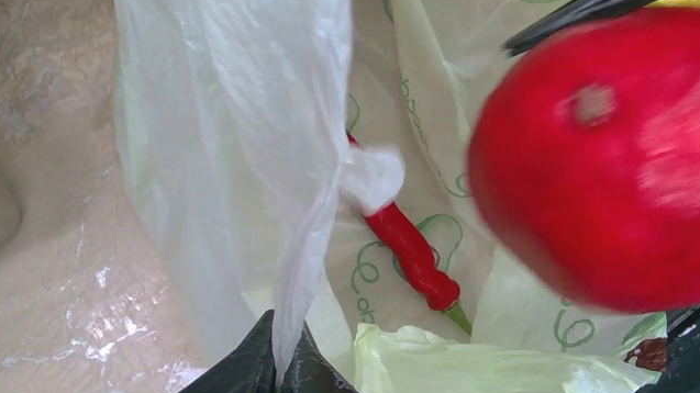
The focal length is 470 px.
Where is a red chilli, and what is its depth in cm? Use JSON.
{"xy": [403, 240], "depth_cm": 31.8}
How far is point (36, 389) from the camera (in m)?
0.295
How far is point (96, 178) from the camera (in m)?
0.306
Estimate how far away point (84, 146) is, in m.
0.305
